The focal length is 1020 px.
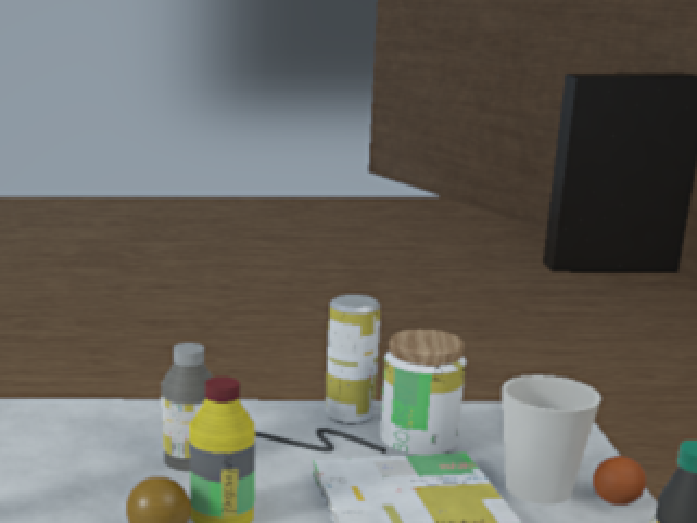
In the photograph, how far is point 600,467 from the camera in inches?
38.00

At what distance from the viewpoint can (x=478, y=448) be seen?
107.6cm

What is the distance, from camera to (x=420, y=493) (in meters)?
0.943

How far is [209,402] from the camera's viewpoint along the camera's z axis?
86.6 cm

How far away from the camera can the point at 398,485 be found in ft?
3.139

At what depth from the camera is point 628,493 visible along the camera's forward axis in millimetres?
948
